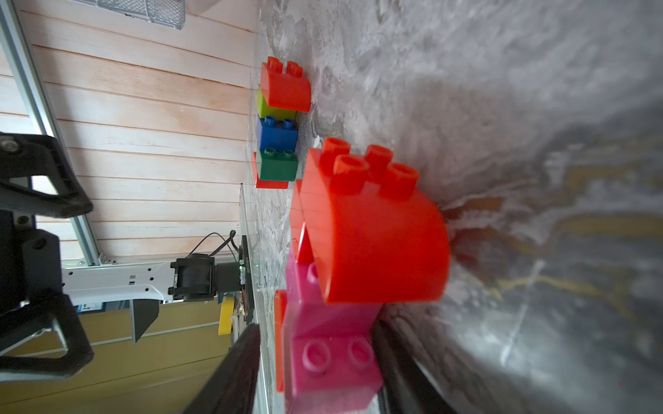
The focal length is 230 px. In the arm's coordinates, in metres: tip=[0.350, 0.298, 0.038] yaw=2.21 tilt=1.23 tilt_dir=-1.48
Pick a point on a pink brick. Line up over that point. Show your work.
Pink brick: pixel (330, 354)
Spot straight below the gripper: (370, 325)
Error right in the image ≈ 0.022 m (measured parallel to the ground, though from here the point appears left of the landing spot)
Error up in the image ≈ 0.005 m (measured parallel to the ground, though from here the point appears below the landing spot)
Image right, in the arm's axes = (cos(yaw), sin(yaw)) = (cos(2.21), sin(2.21)) = (-0.597, 0.803)
Image up, in the arm's axes = (-sin(yaw), cos(yaw)) = (-0.803, -0.597)
Move = error right · image right + error up · image up = 0.022 · (-0.597, 0.803) + 0.005 · (-0.803, -0.597) = (-0.017, 0.015) m
Goal = tip + move = (0.350, 0.298) + (-0.017, 0.015) = (0.333, 0.313) m
Length of the move = √((-0.017)² + 0.015²) = 0.023 m
Lined up before moving (within 0.02 m)? 0.023 ≥ 0.02, so no
